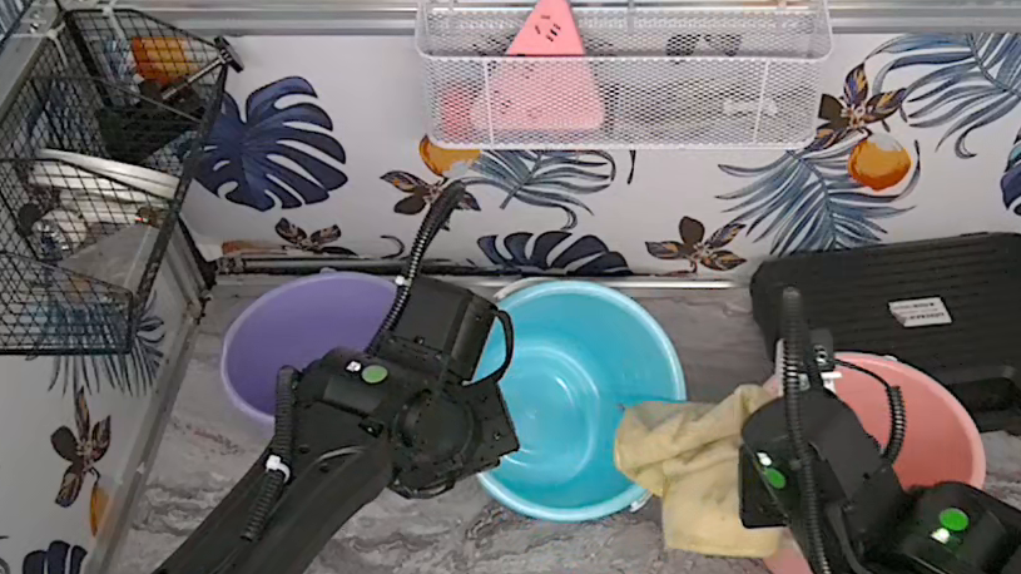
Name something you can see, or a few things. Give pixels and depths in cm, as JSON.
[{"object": "pink triangular item", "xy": [549, 93], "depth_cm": 89.0}, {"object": "black plastic tool case", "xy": [992, 308], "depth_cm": 111.9}, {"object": "black wire basket", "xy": [38, 221], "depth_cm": 85.0}]
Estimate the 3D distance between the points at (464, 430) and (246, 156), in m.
0.613
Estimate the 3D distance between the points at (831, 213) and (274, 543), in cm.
89.4
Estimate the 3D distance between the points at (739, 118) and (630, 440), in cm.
34.8
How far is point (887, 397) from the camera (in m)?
0.618
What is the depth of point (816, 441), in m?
0.540
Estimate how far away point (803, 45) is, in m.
0.966
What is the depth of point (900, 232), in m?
1.210
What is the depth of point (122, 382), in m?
1.117
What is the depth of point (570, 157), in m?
1.128
